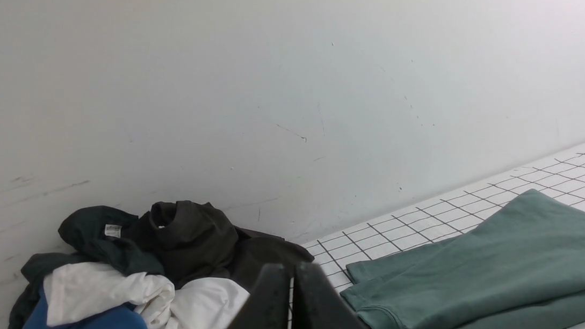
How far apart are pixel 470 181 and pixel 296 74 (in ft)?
1.330

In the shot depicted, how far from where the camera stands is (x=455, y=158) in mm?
893

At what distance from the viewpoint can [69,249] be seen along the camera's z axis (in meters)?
0.714

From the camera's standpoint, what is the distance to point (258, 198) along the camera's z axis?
0.787m

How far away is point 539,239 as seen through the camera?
1.930 feet

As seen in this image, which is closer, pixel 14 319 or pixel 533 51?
pixel 14 319

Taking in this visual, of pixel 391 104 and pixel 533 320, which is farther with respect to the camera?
pixel 391 104

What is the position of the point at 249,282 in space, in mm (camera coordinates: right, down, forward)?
(-62, 171, 694)

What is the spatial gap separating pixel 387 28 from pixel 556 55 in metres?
0.355

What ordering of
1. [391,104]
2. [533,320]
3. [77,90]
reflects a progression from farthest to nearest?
[391,104], [77,90], [533,320]

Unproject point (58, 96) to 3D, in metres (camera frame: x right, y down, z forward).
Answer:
(-0.316, -0.092, 0.654)

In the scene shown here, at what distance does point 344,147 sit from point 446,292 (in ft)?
1.092

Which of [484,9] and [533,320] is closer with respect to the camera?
[533,320]

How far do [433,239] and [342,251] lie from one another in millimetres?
139

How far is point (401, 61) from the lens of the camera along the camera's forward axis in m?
0.806

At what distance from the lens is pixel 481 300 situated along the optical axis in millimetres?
491

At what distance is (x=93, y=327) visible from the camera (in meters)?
0.625

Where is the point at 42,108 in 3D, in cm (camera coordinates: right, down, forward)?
(-33.7, -7.5, 65.2)

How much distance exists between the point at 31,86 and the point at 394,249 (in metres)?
0.560

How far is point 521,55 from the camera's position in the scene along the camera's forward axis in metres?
0.882

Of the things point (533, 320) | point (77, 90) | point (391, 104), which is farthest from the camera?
point (391, 104)

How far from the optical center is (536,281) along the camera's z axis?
1.672 feet

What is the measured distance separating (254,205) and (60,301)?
1.026ft
